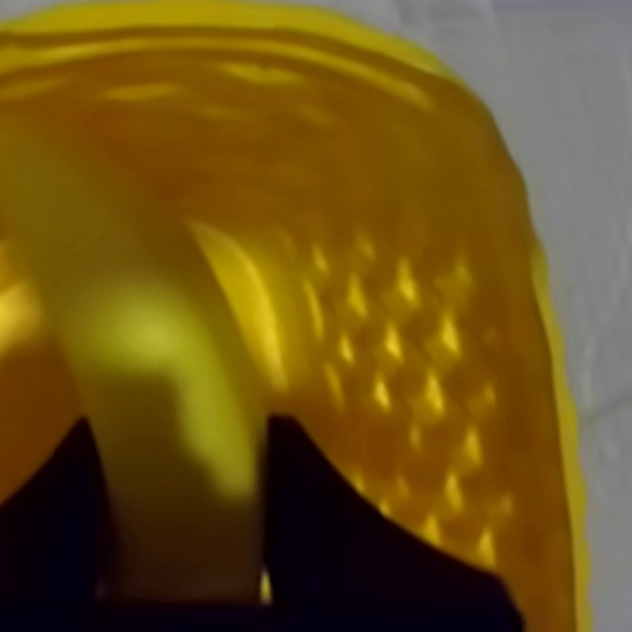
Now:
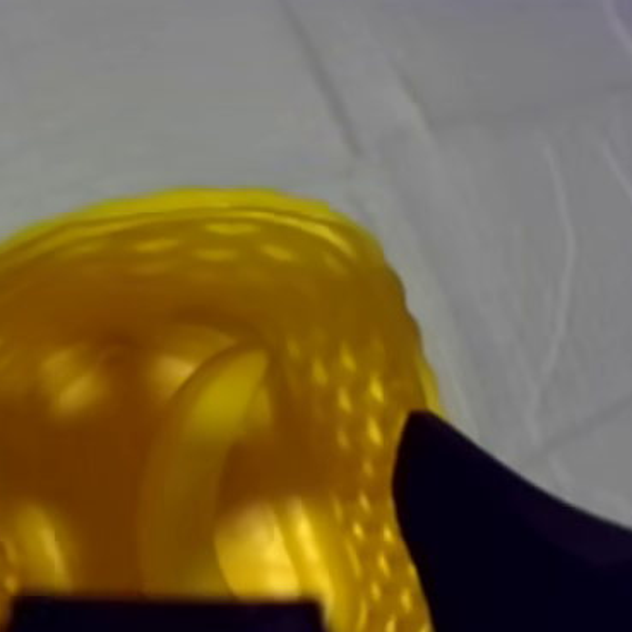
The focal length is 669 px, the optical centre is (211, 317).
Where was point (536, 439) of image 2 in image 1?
[588, 402]
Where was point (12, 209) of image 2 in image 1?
out of view
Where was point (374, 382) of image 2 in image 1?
[447, 326]
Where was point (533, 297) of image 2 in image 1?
[598, 227]
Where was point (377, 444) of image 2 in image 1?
[438, 414]
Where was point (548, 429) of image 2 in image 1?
[602, 390]
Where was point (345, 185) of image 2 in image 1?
hidden
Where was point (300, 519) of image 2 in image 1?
hidden
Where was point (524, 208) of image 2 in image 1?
[594, 117]
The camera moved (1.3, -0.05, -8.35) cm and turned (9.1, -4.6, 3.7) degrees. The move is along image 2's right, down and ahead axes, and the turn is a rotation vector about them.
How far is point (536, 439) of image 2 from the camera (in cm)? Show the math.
Match in image 1: (588, 402)
Lens distortion: too large to triangulate
Depth by eye ≈ 30.7 cm
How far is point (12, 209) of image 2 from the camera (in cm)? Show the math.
Match in image 1: out of view, so can't triangulate
Depth by eye ≈ 30.2 cm
